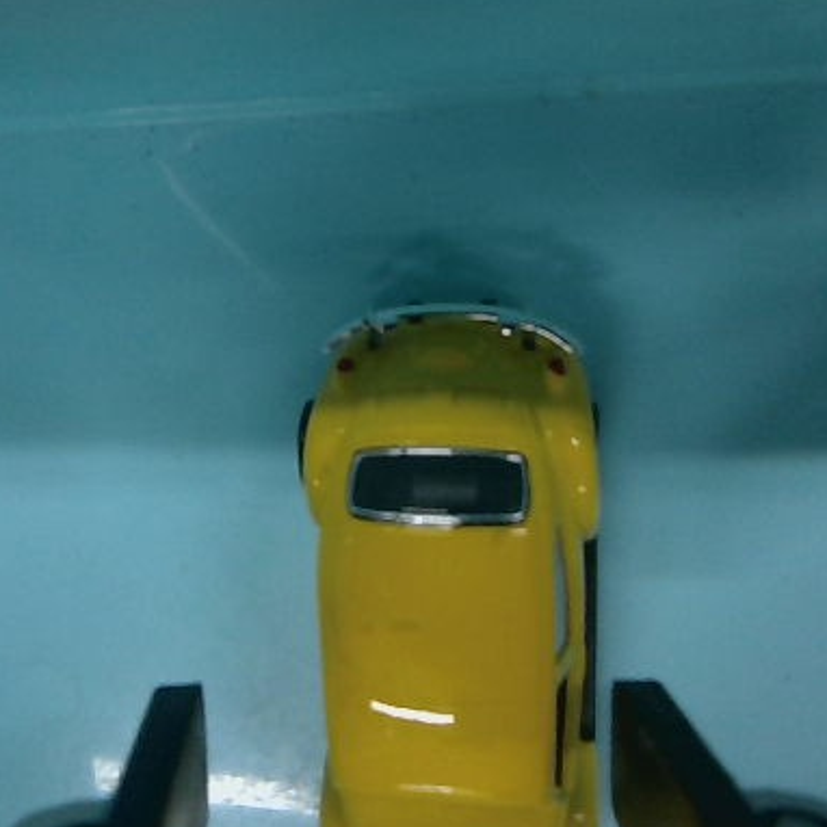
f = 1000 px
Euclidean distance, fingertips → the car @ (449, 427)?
5.4 cm
